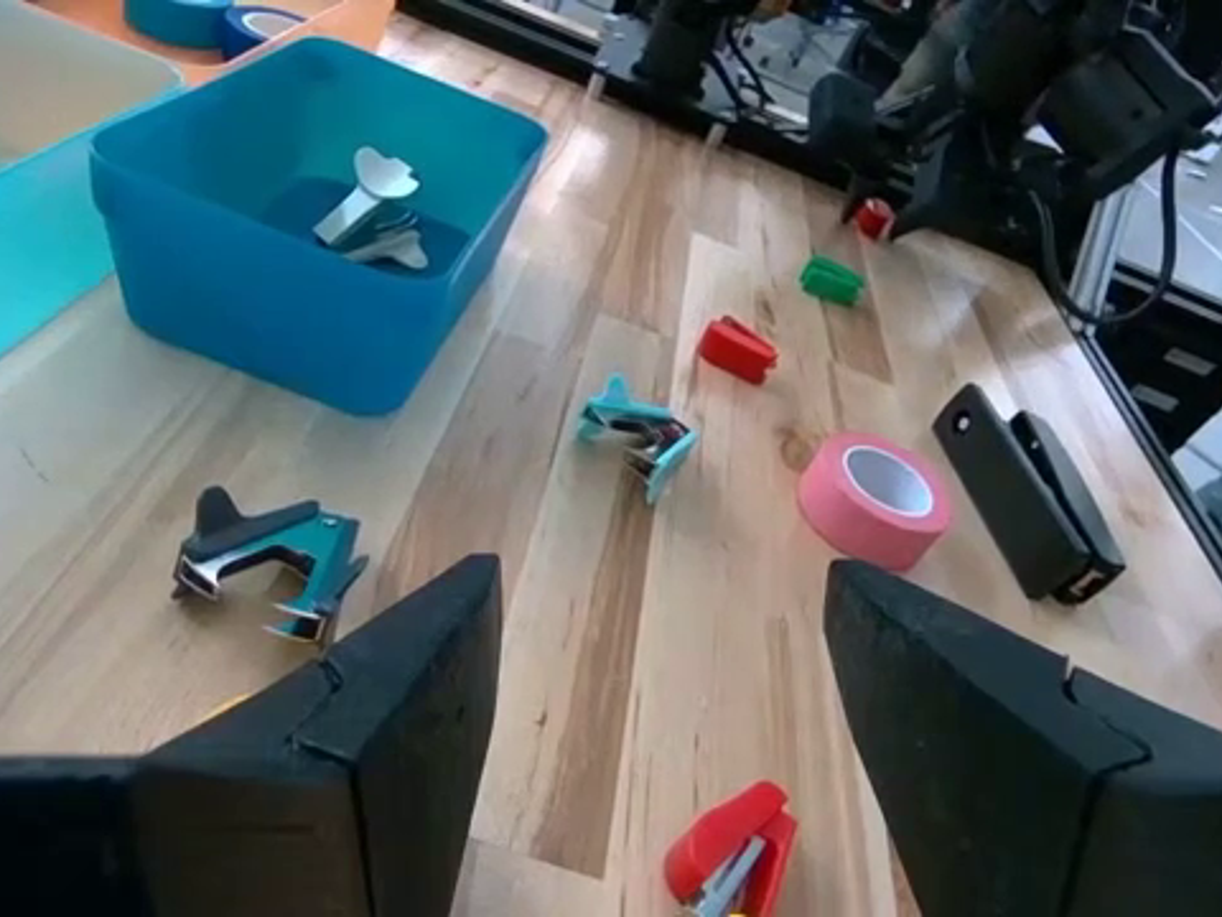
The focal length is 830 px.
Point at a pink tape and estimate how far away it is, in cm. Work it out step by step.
Position in the image: (874, 500)
Endpoints: (814, 461), (935, 541)
Size in pixels = √((935 − 814)² + (541 − 461)²) = 145 px
True size ≈ 5.9 cm
Depth = focal length × true size / size in pixels = 830 × 5.9 / 145 = 33.8 cm
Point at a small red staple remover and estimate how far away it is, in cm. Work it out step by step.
Position in the image: (731, 852)
Endpoints: (670, 849), (790, 849)
Size in pixels = 790 − 670 = 120 px
True size ≈ 3.2 cm
Depth = focal length × true size / size in pixels = 830 × 3.2 / 120 = 22.1 cm
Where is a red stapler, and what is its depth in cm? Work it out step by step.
Position in the image: (737, 352)
Endpoints: (705, 332), (773, 366)
Size in pixels = √((773 − 705)² + (366 − 332)²) = 76 px
True size ≈ 3.9 cm
Depth = focal length × true size / size in pixels = 830 × 3.9 / 76 = 42.6 cm
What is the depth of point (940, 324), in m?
0.568
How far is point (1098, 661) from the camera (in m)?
0.354
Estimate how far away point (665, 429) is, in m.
0.341
